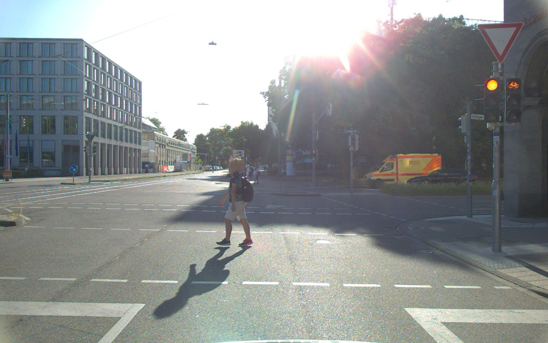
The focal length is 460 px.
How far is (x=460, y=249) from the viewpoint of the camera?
30.7 ft

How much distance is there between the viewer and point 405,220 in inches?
574

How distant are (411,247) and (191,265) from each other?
4.78 m

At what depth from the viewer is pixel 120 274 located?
6.74 meters

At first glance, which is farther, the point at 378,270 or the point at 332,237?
the point at 332,237

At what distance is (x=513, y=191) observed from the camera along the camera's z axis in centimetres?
1426

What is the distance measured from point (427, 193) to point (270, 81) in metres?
31.4

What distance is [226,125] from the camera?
7887 cm

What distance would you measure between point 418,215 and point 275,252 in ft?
28.7

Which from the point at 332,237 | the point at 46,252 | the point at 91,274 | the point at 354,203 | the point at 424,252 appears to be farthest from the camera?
the point at 354,203

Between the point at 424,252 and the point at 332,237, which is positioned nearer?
the point at 424,252

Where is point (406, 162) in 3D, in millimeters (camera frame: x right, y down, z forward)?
(10490, -489, 37732)

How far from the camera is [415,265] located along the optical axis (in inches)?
308

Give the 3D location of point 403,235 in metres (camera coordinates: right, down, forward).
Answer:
(3.07, 1.57, 11.32)

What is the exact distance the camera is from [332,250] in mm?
9072

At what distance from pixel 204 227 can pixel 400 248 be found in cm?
520

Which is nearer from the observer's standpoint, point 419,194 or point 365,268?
point 365,268

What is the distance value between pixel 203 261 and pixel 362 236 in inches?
188

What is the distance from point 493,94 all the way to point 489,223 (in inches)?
202

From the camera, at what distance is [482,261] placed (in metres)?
8.08

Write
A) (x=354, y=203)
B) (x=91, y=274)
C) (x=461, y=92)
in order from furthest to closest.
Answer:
(x=461, y=92) → (x=354, y=203) → (x=91, y=274)

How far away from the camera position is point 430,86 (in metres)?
42.3

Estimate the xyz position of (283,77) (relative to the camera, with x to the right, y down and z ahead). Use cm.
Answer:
(53, -978, 5170)
